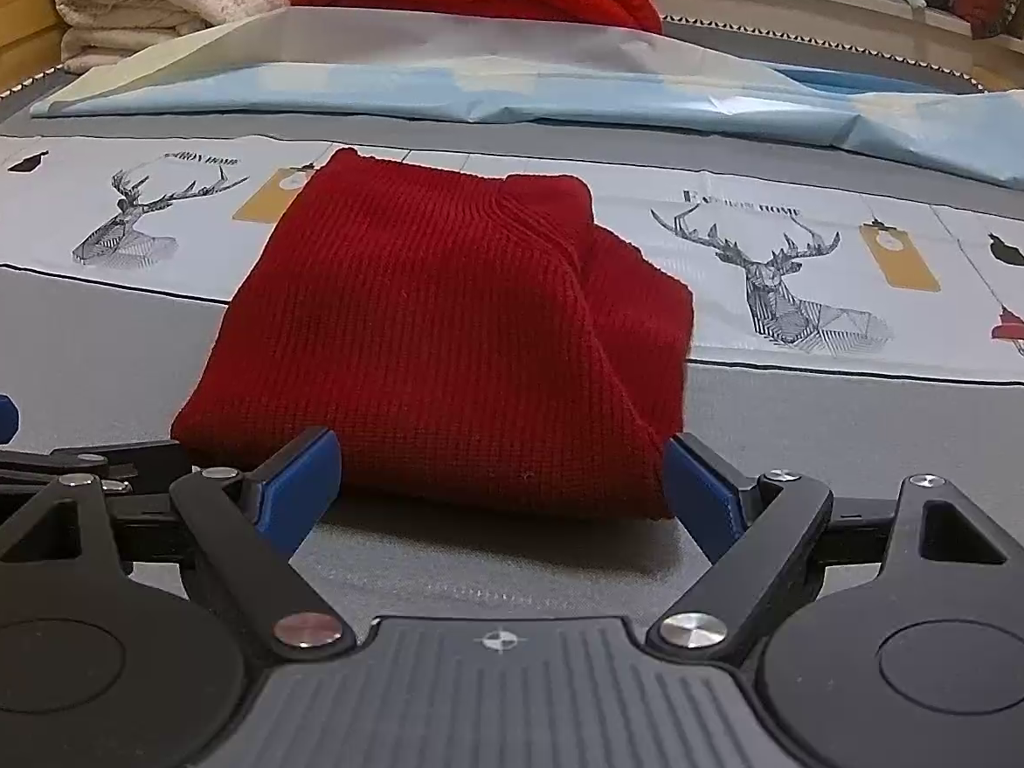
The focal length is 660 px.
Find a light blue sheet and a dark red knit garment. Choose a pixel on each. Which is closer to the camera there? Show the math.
Light blue sheet: at (418, 65), depth ≈ 93.2 cm
Dark red knit garment: at (487, 349), depth ≈ 32.8 cm
Compare the depths: 32.8 < 93.2
Closer to the camera: dark red knit garment
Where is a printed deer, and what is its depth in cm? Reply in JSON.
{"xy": [117, 246], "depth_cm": 55.6}
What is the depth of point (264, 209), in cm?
61.5
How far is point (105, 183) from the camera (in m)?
0.675
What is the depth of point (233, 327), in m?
0.359
